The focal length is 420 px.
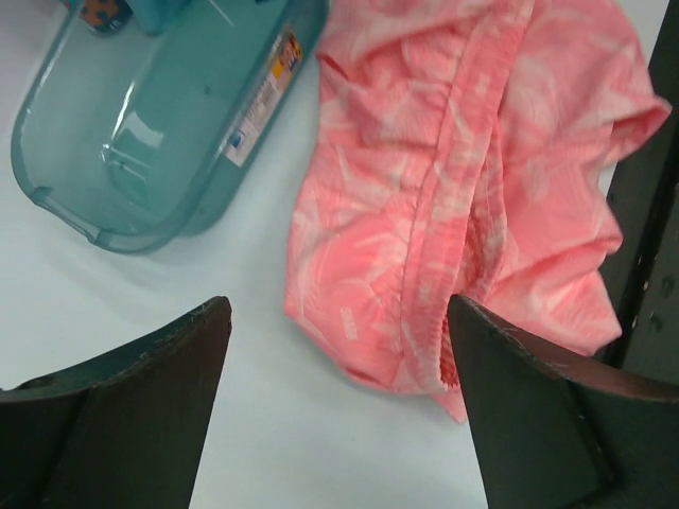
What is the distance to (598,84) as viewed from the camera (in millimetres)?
285

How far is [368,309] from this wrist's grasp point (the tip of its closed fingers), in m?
0.154

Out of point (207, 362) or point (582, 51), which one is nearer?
point (207, 362)

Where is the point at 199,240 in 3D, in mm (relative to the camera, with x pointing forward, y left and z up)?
(421, 146, 18)

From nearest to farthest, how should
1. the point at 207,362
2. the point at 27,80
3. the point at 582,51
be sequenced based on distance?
the point at 207,362
the point at 582,51
the point at 27,80

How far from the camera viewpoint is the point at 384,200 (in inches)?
12.79

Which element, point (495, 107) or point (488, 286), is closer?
point (488, 286)

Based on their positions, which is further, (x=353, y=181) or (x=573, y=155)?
(x=353, y=181)

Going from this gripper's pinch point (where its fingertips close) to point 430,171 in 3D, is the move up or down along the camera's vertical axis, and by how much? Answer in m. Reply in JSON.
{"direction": "up", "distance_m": 0.085}

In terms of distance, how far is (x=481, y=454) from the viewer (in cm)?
11.6

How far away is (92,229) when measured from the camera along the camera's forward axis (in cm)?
36.3

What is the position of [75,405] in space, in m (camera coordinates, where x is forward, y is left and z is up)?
(0.064, 0.042, -0.023)

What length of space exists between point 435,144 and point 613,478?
0.297 m

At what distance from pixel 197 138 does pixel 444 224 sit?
0.945 ft

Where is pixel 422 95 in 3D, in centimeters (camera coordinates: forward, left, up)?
(34.1, -6.6, 13.4)

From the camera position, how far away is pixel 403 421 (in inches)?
13.21

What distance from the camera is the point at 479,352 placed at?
11.7cm

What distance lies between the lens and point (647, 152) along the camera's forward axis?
0.318 metres

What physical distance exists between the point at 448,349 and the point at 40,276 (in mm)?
477

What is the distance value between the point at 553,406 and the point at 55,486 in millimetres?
85

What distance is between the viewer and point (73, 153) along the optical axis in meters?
0.447

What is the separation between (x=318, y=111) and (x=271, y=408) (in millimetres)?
279

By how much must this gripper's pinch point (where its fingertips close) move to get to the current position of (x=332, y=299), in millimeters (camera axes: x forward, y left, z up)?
(152, 6, -13)

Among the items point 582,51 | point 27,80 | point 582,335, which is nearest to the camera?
point 582,335

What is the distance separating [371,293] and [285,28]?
0.736 feet

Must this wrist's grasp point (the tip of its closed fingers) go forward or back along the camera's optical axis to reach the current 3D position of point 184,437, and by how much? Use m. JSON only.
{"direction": "back", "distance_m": 0.042}

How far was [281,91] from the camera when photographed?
1.281ft
